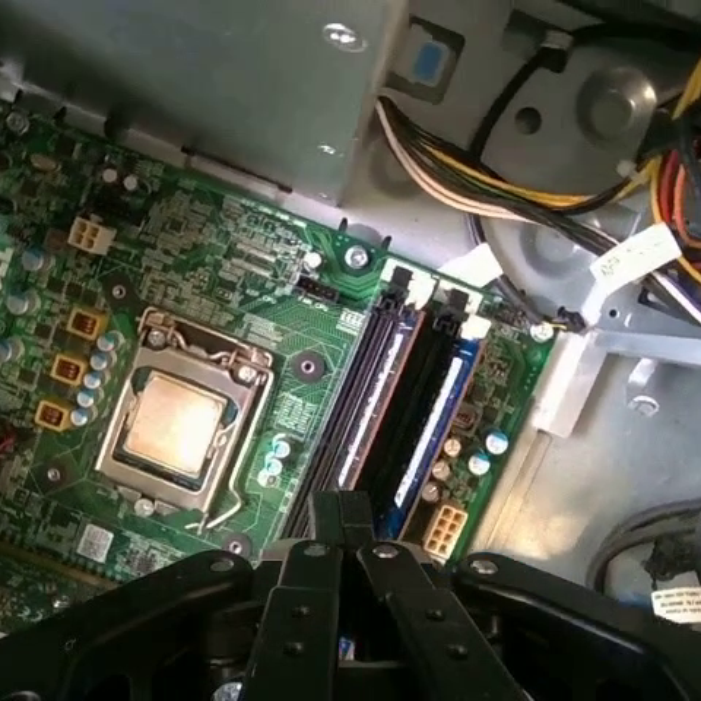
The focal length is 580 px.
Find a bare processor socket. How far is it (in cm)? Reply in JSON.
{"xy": [175, 424], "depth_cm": 21.2}
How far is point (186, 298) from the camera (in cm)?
21.3
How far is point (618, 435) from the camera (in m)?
0.23
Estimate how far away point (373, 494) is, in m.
0.20
